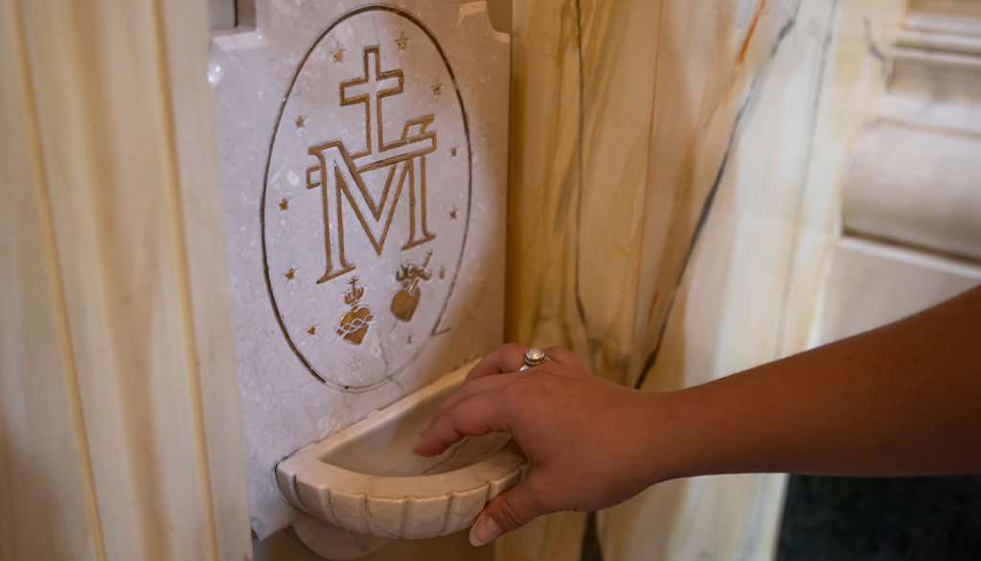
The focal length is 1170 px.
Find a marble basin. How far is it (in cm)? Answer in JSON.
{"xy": [399, 477], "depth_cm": 87.4}
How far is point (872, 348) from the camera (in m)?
0.769
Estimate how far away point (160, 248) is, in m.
0.699
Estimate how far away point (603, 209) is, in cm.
96.1
